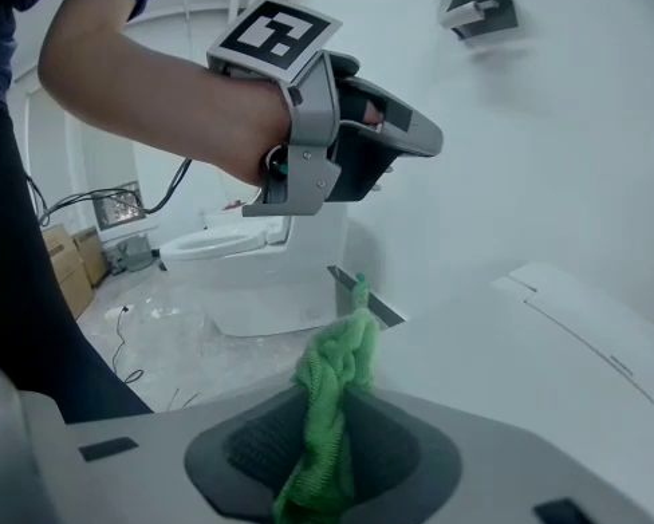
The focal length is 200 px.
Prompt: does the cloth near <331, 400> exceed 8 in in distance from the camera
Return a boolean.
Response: false

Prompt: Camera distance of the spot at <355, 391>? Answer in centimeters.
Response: 9.1 cm

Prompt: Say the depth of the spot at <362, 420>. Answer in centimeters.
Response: 7.9 cm

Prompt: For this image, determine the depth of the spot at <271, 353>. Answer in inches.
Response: 30.8 in

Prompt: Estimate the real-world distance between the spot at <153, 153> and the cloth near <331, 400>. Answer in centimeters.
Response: 294.4 cm

